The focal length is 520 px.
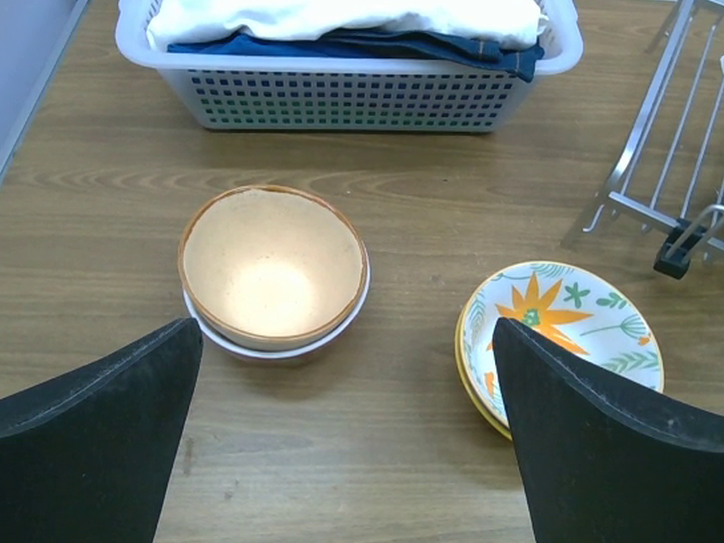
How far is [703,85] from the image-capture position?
53.0 cm

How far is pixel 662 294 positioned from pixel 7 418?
1.421ft

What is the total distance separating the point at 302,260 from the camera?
1.198 feet

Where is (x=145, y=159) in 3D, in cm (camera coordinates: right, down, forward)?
(-18.7, -9.7, 45.0)

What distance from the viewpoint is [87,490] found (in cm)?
9.2

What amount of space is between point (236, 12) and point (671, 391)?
406 millimetres

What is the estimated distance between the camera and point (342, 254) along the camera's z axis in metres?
0.341

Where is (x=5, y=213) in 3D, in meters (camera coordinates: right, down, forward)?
(-0.285, -0.046, 0.417)

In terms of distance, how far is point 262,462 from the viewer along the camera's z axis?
0.329m

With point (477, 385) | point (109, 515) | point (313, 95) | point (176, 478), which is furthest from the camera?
point (313, 95)

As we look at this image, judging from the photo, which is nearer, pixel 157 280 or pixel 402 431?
pixel 402 431

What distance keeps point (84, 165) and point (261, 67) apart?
0.636 ft

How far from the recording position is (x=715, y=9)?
496 millimetres

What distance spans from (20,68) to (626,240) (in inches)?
23.22

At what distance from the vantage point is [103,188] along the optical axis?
0.433 m

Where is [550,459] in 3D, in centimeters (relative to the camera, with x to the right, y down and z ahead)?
(3.9, 3.9, 10.6)

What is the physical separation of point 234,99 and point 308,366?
22.0 cm

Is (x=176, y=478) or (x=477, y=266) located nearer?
(x=176, y=478)

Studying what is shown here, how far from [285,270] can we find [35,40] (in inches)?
15.97

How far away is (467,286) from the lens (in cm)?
39.9

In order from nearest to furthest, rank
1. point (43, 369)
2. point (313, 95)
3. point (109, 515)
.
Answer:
point (109, 515), point (43, 369), point (313, 95)

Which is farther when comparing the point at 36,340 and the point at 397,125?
the point at 397,125

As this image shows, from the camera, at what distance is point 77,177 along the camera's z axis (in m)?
0.437
